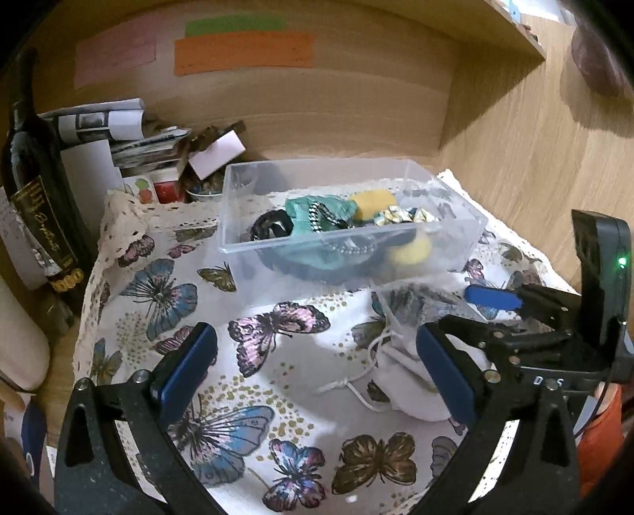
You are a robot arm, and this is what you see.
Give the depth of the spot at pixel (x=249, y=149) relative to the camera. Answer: The spot at pixel (x=249, y=149) sits about 14.0 inches away.
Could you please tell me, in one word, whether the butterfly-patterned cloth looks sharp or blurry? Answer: Sharp
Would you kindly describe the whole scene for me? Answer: A clear bin holding small colourful items, including teal and yellow fabric pieces, sits on a butterfly-patterned cloth with a lacy edge, with a pale drawstring pouch in front of it. Black gripper jaws with blue pads reach in from the bottom, and another black robotic gripper is visible on the right. Behind are wood-look panels with paper notes stuck on them, and a dark bottle and a stack of papers stand on the left.
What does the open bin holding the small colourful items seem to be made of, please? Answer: Clear plastic
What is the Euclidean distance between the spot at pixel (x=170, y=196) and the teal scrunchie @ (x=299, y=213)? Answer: Looks like 6.6 inches.
